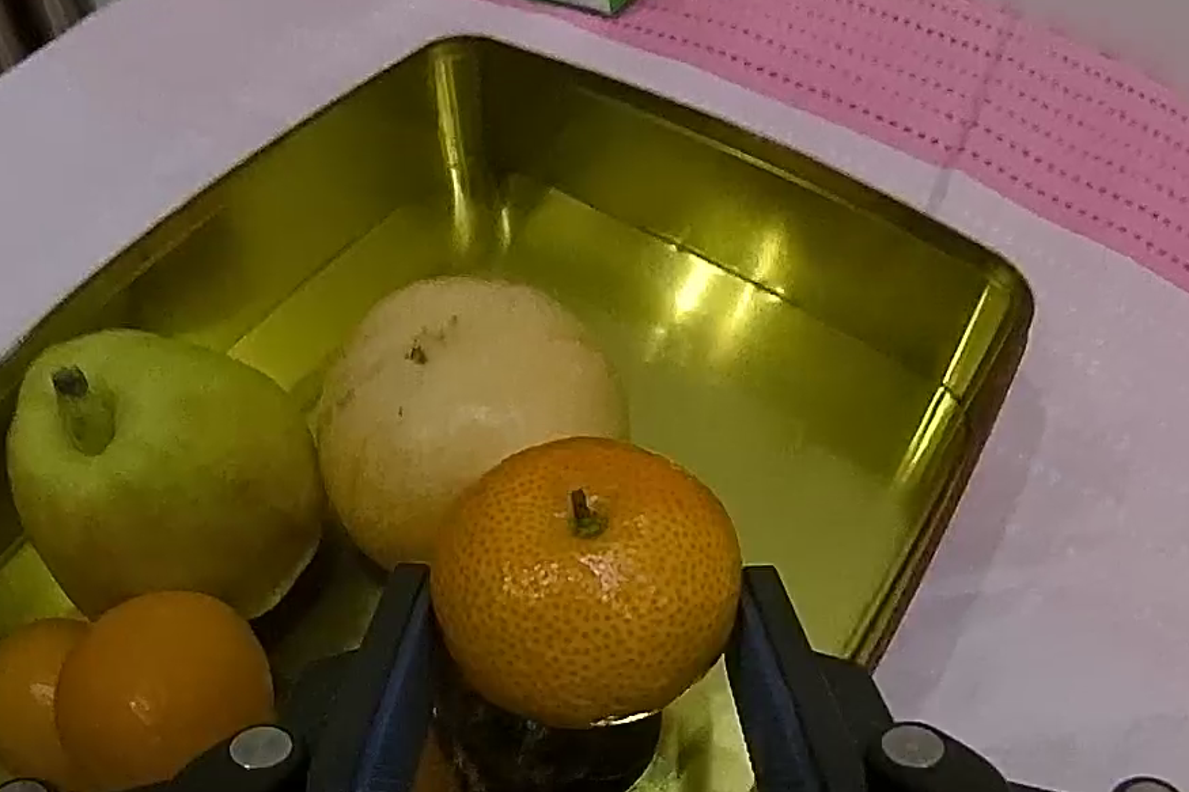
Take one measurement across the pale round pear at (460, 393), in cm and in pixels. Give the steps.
Physical size ≈ 5.9 cm
Edge pixels: (324, 478), (579, 321)
Size in the image = sqrt((579 - 324)^2 + (478 - 321)^2) = 299 px
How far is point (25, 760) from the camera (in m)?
0.12
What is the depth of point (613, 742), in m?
0.13
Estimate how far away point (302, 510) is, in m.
0.15
